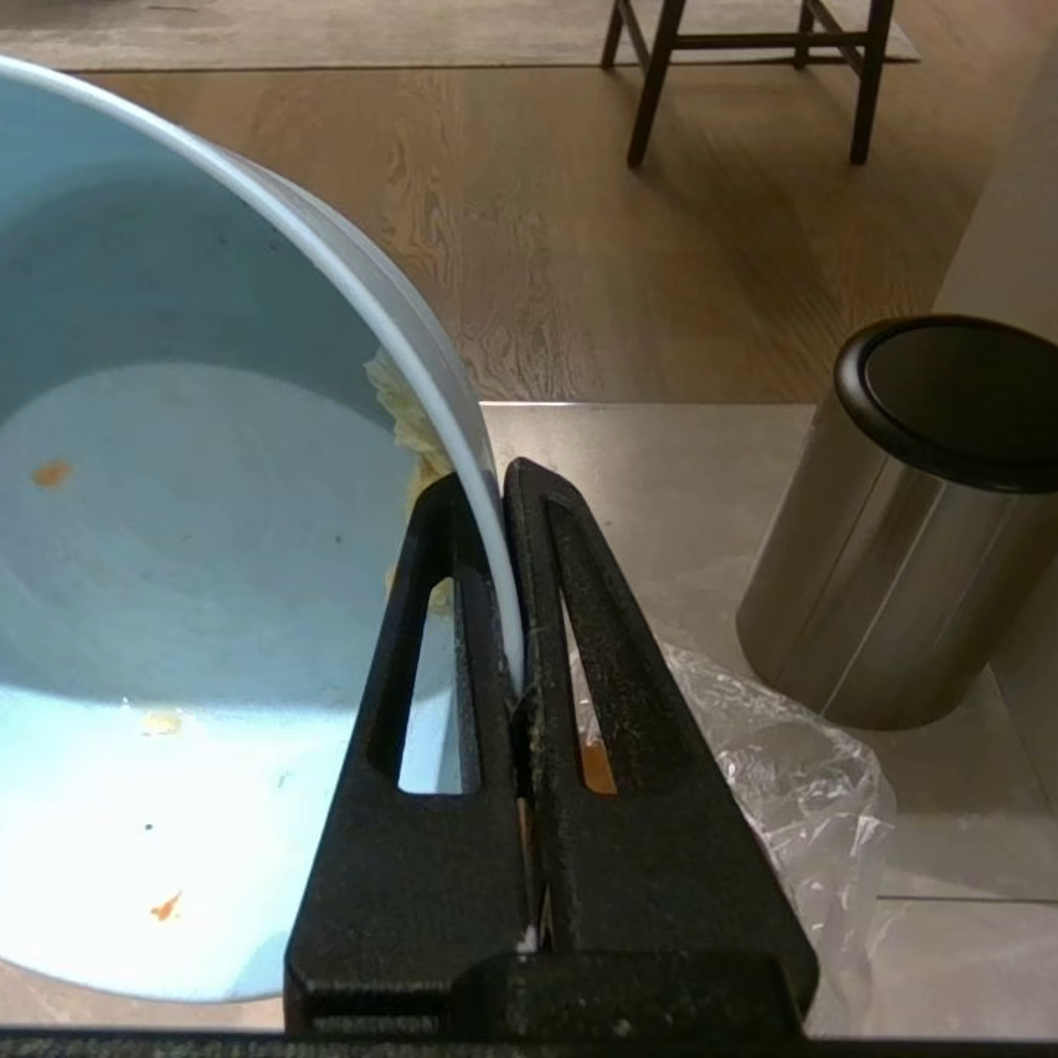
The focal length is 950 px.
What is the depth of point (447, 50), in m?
1.934
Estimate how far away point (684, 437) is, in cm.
113.2
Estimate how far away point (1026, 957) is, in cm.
72.5
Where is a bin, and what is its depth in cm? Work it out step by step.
Position in the image: (969, 431)
Opposite edges: (805, 444), (1029, 590)
Apparent span = √((1029 - 805)² + (590 - 444)²) = 267 px
True span ≈ 20.0 cm
Distance = focal length × true span / apparent span = 950 × 20.0 / 267 = 71.2 cm
